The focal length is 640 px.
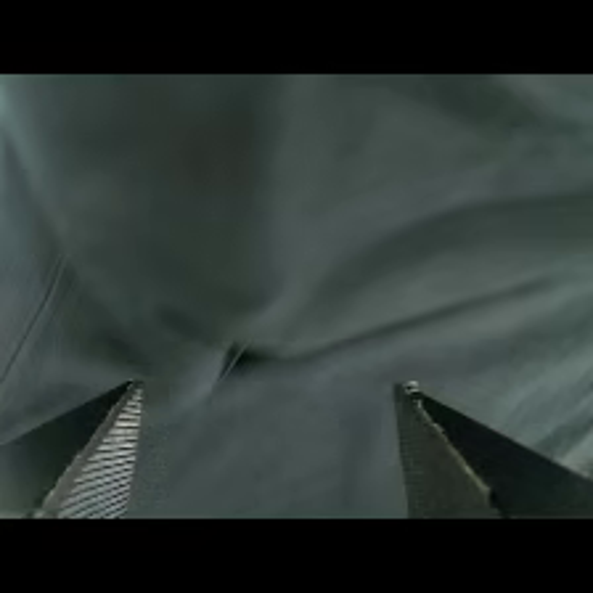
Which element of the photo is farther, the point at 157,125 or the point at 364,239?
the point at 364,239

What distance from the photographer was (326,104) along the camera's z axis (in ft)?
0.660

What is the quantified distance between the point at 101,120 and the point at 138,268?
4.9 centimetres

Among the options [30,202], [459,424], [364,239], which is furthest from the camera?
[364,239]

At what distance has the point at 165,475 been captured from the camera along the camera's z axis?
256 millimetres

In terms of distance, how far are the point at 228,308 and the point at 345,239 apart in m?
0.050

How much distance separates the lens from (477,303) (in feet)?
0.937

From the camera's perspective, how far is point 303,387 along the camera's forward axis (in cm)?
26.4

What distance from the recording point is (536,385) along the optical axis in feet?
1.128

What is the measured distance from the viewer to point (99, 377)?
0.218 metres

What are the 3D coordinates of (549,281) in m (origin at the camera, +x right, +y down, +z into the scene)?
(0.129, -0.012, 0.301)

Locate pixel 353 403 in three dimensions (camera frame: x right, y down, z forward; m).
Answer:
(0.034, 0.043, 0.285)

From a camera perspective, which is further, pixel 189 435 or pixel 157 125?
pixel 189 435

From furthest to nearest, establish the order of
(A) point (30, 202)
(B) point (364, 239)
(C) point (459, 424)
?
(B) point (364, 239), (A) point (30, 202), (C) point (459, 424)

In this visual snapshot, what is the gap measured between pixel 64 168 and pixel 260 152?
0.059 metres

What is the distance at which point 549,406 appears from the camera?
0.362m

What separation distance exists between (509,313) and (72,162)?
0.212m

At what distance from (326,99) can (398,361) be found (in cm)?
12.8

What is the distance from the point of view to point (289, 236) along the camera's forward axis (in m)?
0.221

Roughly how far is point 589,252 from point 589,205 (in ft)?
0.094

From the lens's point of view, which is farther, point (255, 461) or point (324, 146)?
point (255, 461)

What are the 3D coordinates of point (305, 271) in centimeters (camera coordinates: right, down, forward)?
(1.1, -1.3, 23.3)

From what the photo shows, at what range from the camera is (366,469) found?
12.47 inches
